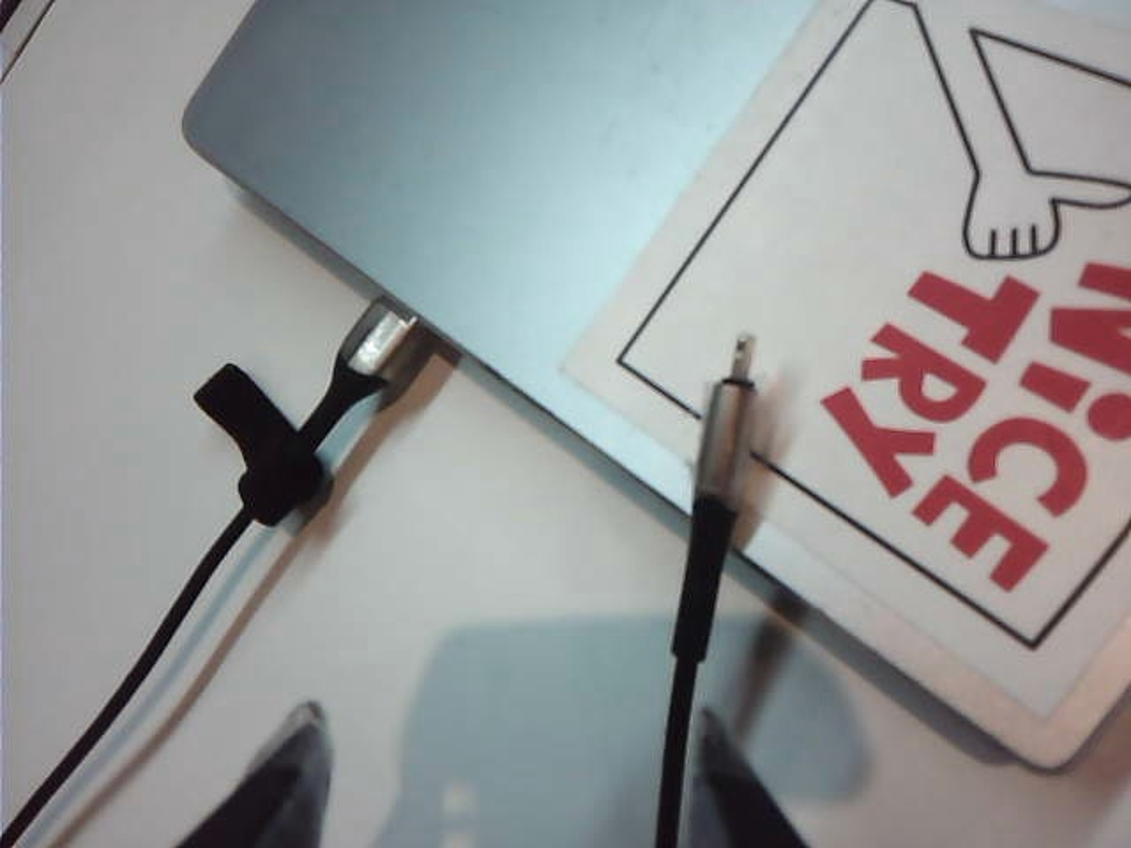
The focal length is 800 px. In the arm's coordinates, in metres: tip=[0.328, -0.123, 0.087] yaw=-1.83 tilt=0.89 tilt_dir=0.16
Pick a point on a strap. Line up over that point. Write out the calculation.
Strap: at (265, 444)
Going straight down, the gripper lands at: (668, 722)
Error right in the picture ≈ -0.093 m
Error up in the picture ≈ 0.056 m
Picture right, in the arm's axes = (cos(yaw), sin(yaw)) = (cos(-1.83), sin(-1.83)) = (-0.256, -0.967)
Picture up, in the arm's axes = (-sin(yaw), cos(yaw)) = (0.967, -0.256)
Move = error right * picture right + error up * picture up = -0.093 * (-0.256, -0.967) + 0.056 * (0.967, -0.256) = (0.078, 0.076) m
Target = tip + move = (0.328, -0.123) + (0.078, 0.076) = (0.406, -0.047) m
Length of the move = sqrt(0.078^2 + 0.076^2) = 0.109 m
Lined up before the move (within 0.02 m)? 0.109 >= 0.02, so no
